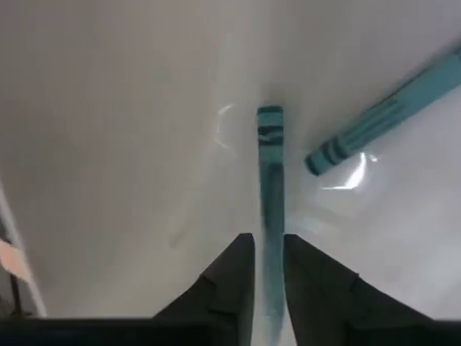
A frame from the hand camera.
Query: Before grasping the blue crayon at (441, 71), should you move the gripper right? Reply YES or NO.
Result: YES
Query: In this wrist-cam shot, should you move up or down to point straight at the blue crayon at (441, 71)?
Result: Up.
